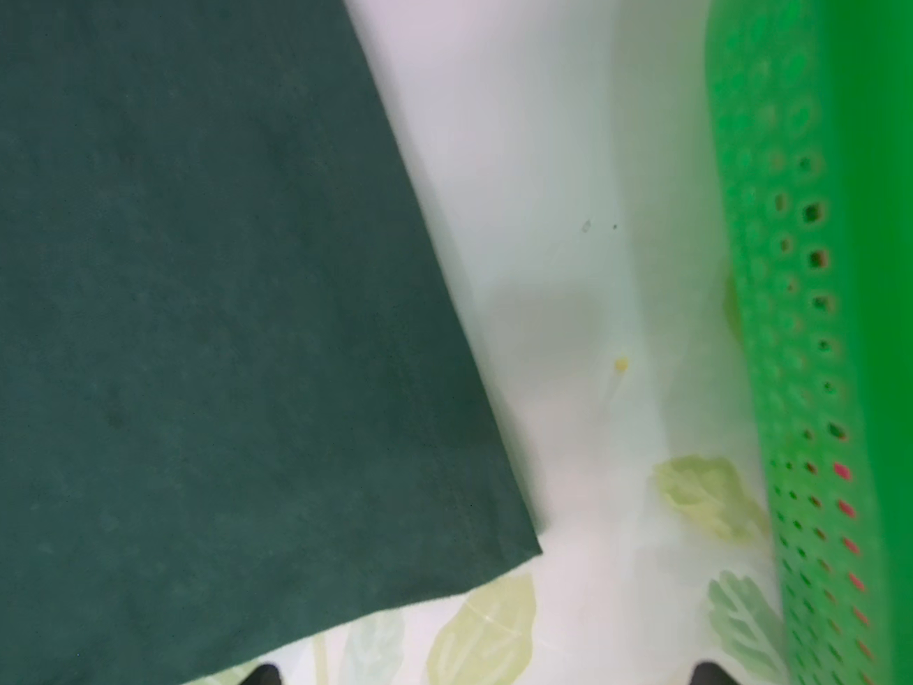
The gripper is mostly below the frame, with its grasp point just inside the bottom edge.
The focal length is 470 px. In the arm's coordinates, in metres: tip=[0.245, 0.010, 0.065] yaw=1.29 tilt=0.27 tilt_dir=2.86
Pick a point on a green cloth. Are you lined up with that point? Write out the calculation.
Green cloth: at (165, 447)
Where the gripper would land: (489, 547)
Offset right in the picture ≈ -0.096 m
Offset up in the picture ≈ 0.031 m
Picture right, in the arm's axes = (cos(yaw), sin(yaw)) = (cos(1.29), sin(1.29)) = (0.277, 0.961)
Picture up, in the arm's axes = (-sin(yaw), cos(yaw)) = (-0.961, 0.277)
Move = offset right × picture right + offset up × picture up = -0.096 × (0.277, 0.961) + 0.031 × (-0.961, 0.277) = (-0.056, -0.084) m
New position = tip + move = (0.245, 0.010) + (-0.056, -0.084) = (0.189, -0.074) m
Distance to move = √((-0.056)² + (-0.084)²) = 0.101 m
Lined up (within 0.02 m)? 0.101 ≥ 0.02, so no
